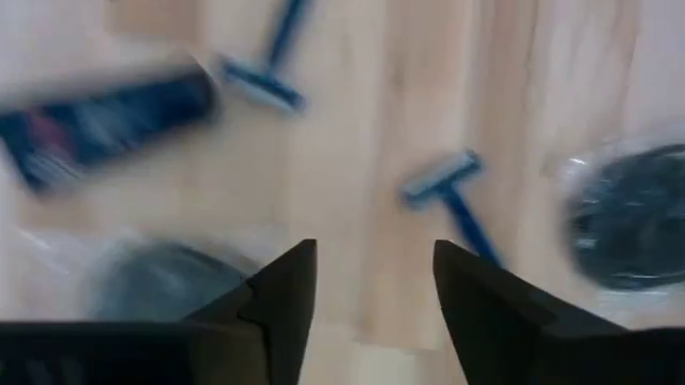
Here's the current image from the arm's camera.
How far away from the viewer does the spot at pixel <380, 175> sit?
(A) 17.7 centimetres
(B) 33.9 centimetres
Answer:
A
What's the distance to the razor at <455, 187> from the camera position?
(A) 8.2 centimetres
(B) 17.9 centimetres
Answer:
B
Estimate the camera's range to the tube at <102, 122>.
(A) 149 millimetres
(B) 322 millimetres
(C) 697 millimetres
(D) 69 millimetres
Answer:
A
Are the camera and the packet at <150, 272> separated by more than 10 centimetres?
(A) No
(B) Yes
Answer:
B
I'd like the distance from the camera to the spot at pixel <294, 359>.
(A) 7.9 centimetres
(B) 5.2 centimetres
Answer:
A
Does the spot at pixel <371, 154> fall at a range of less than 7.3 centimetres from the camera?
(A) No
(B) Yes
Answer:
A
